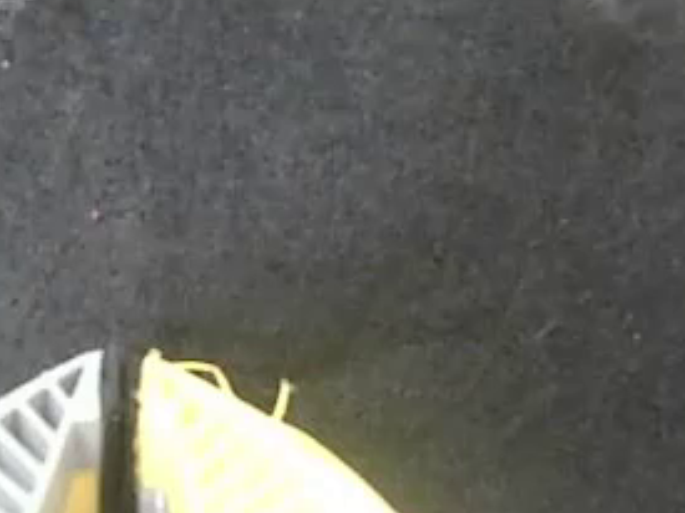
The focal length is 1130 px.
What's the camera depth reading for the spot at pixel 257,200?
~14.0 cm

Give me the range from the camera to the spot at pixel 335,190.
~14.7 cm

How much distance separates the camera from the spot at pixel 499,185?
~15.1 cm

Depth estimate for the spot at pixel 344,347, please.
~14.5 cm

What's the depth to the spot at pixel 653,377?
~15.4 cm

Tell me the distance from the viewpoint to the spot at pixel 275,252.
~14.0 cm

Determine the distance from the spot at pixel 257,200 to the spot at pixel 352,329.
~2.1 cm

